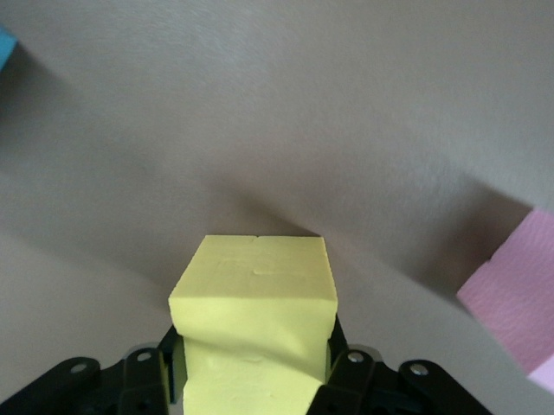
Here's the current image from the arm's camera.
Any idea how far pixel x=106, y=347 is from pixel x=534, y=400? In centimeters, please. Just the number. 26.7
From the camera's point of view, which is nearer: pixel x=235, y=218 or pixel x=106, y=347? pixel x=235, y=218
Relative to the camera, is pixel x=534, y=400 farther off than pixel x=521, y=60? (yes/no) yes
